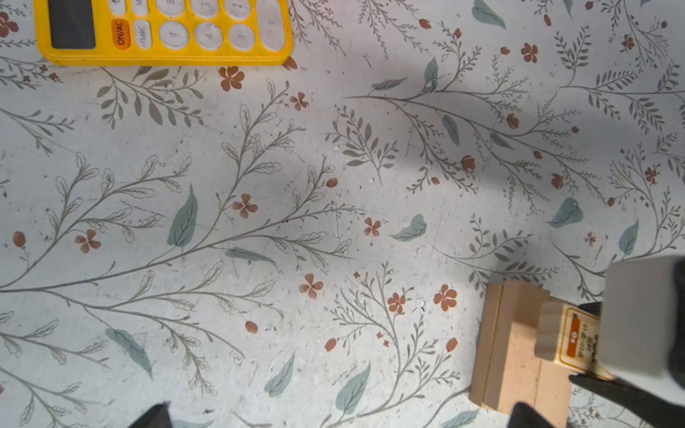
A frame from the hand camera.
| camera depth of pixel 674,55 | 32.4 centimetres |
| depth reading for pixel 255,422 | 19.4 centimetres |
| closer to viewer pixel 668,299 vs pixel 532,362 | pixel 668,299 |
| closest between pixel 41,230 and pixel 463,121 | pixel 41,230 |
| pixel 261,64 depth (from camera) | 22.6 centimetres |
